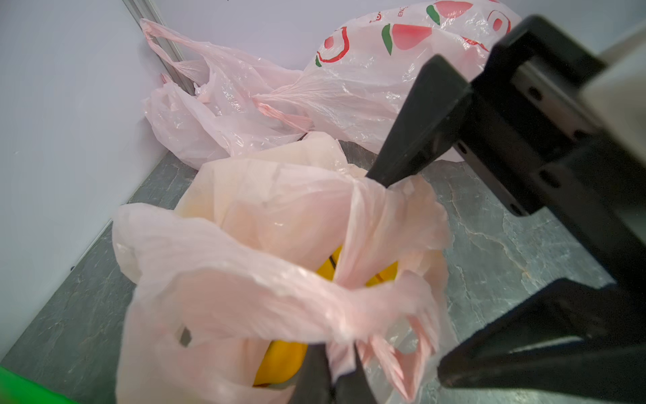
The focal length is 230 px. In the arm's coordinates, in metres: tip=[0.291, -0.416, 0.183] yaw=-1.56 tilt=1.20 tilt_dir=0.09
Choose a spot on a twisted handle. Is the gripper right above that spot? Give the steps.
Twisted handle: at (344, 352)
Going straight down, the gripper lands at: (358, 374)
Gap right in the image ~ 0.010 m (measured parallel to the ground, though from here the point appears left of the landing spot)
Gap up in the image ~ -0.011 m (measured parallel to the ground, though from here the point appears above the landing spot)
Image right, in the arm's axes = (cos(yaw), sin(yaw)) = (cos(-1.56), sin(-1.56)) = (0.011, -1.000)
Image up, in the arm's axes = (-sin(yaw), cos(yaw)) = (1.000, 0.011)
Move = gap right * image right + gap up * image up = 0.010 * (0.011, -1.000) + (-0.011) * (1.000, 0.011) = (-0.011, -0.010) m
Target = tip + move = (0.291, -0.416) + (-0.011, -0.010) = (0.280, -0.426) m
Length of the move = sqrt((-0.011)**2 + (-0.010)**2) = 0.015 m
Lined up (within 0.02 m)? 0.015 < 0.02, so yes
